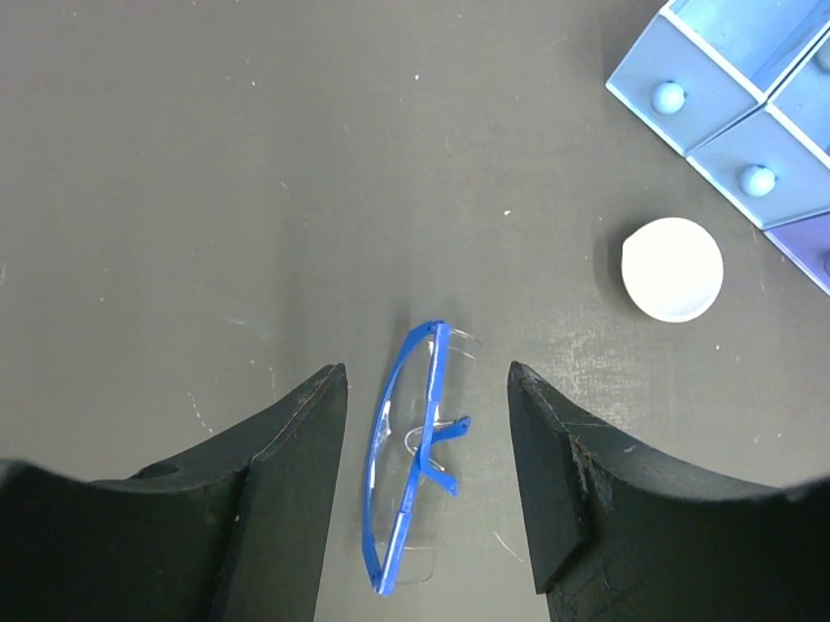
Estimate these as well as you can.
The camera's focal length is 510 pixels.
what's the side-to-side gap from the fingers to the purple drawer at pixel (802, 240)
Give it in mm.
244 mm to the right.

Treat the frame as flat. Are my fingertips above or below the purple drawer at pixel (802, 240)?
Below.

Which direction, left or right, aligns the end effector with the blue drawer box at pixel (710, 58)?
Right.

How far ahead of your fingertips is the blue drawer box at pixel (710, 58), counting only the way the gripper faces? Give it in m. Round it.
Around 0.20 m.

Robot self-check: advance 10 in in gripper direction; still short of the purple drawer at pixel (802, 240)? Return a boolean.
False

